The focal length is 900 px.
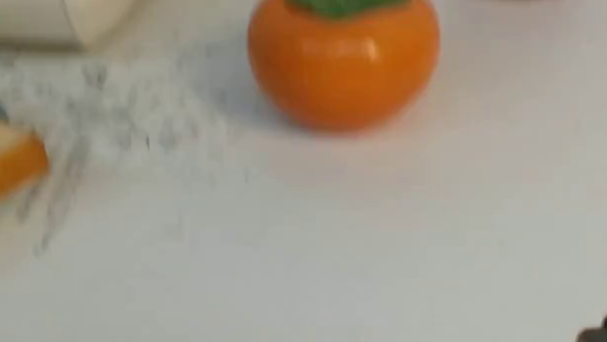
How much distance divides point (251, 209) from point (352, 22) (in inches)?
3.36

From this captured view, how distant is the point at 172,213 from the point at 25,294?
6.4cm

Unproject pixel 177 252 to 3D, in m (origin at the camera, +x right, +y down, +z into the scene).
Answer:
(-0.047, 0.030, 0.334)

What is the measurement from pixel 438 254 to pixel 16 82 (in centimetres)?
22.9

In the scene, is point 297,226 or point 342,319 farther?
point 297,226

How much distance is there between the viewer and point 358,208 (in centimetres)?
35.3

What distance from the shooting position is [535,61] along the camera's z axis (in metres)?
0.445

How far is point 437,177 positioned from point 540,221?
4.6 cm

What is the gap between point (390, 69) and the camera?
36.1cm

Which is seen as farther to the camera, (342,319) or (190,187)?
(190,187)

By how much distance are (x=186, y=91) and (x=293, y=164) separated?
80 mm

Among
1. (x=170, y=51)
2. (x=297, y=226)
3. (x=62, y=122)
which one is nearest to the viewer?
(x=297, y=226)

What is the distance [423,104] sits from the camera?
41.4 cm

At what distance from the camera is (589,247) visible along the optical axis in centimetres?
33.1

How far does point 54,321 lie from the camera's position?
0.307m

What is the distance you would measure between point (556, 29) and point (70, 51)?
251 mm

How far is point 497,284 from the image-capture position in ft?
1.037

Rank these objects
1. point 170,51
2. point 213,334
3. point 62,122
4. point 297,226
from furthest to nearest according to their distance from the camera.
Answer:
1. point 170,51
2. point 62,122
3. point 297,226
4. point 213,334

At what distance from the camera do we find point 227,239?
1.112 feet

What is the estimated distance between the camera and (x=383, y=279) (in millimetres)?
319

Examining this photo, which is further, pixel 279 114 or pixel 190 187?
pixel 279 114

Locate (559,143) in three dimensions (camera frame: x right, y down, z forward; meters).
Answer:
(0.109, -0.012, 0.385)

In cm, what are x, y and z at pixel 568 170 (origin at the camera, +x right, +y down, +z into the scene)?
(10.8, 0.0, 37.0)
